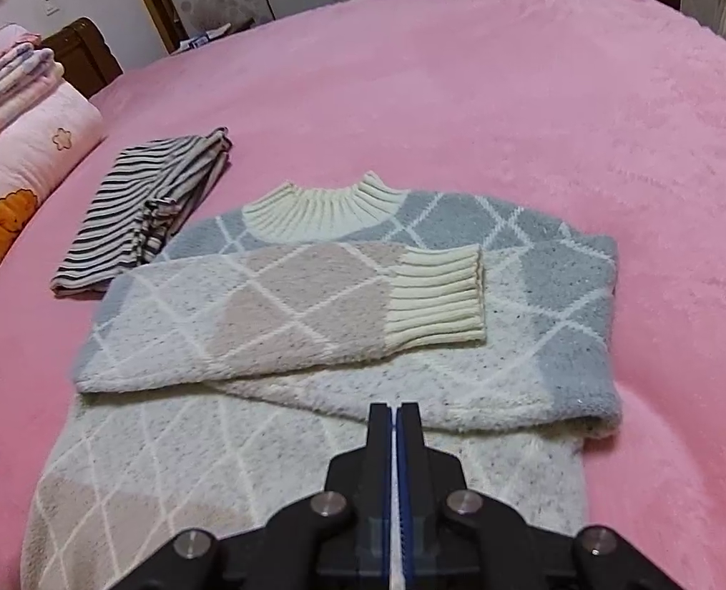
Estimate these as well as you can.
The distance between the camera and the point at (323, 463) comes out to 26.0 centimetres.
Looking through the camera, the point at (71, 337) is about 46.1 centimetres away.
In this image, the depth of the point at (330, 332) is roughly 30.3 centimetres.
